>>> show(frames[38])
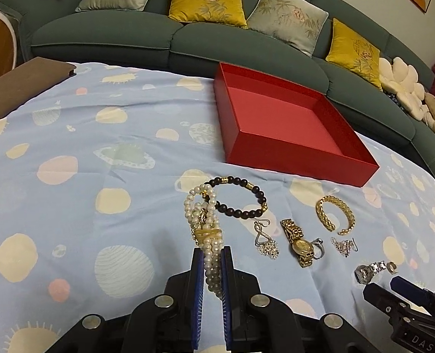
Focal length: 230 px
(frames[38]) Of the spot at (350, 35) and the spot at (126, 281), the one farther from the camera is the spot at (350, 35).
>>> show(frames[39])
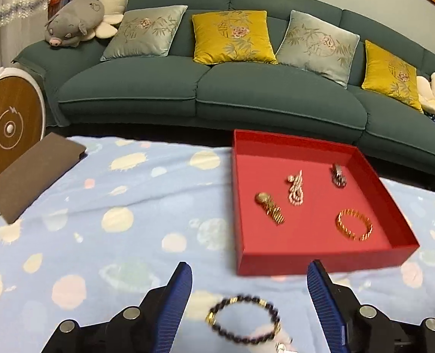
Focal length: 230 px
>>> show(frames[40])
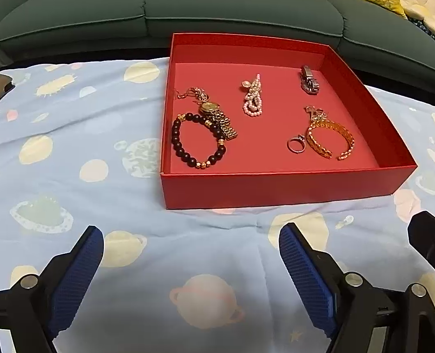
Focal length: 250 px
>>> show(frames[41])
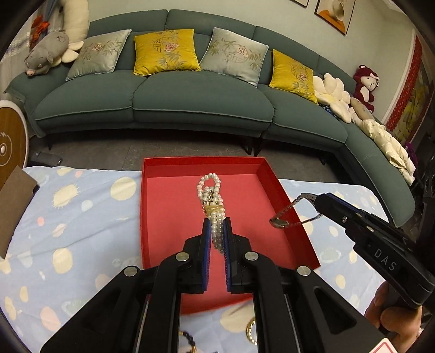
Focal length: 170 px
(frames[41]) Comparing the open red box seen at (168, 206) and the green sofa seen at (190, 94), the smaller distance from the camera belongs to the open red box.
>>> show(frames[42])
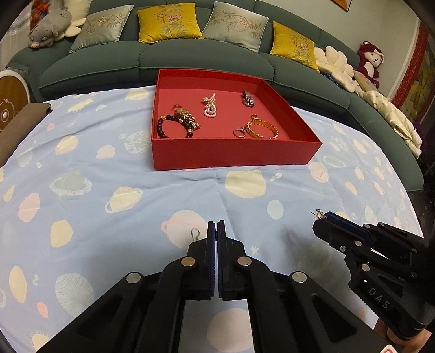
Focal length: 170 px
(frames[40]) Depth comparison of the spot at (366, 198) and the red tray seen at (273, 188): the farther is the spot at (366, 198).
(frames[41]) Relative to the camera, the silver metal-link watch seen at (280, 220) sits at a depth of 21.3 cm.
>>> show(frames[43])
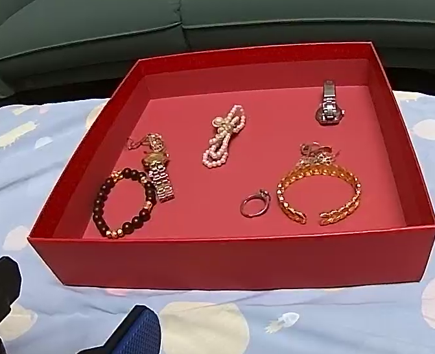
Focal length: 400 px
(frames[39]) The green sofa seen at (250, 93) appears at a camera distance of 85.4 cm.
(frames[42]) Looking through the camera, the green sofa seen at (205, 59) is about 71.5 cm away.
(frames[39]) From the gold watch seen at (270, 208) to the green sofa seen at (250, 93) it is 65.4 cm.
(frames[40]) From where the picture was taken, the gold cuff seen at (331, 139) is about 27.4 cm away.
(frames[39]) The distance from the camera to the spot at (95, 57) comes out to 110.2 cm.
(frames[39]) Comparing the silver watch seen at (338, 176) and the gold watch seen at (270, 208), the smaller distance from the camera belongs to the gold watch.
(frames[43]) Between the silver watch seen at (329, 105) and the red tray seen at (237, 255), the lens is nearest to the red tray.
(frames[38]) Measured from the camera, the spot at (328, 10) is 117.2 cm away.
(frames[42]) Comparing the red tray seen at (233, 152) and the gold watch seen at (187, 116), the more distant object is the gold watch.
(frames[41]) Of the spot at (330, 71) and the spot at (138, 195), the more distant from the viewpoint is the spot at (330, 71).
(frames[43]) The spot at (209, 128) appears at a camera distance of 36.9 cm.
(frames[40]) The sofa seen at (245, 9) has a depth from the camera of 69.3 cm.
